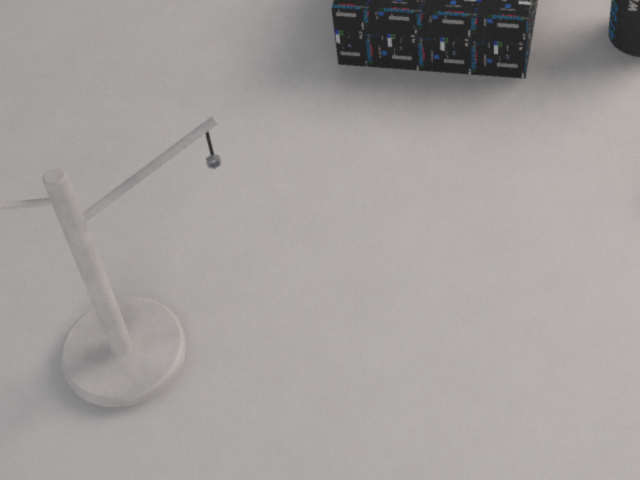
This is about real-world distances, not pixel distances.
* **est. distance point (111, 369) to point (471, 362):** 29 cm.
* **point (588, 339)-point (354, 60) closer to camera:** Point (588, 339).
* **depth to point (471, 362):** 104 cm.
